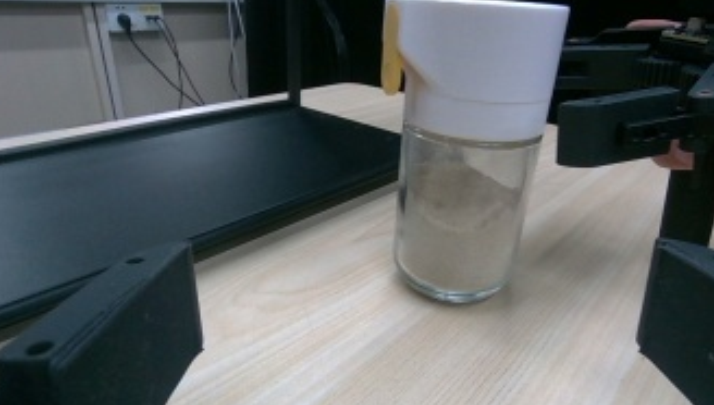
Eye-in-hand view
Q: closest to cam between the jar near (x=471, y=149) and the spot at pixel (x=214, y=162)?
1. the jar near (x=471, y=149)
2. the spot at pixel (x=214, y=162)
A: 1
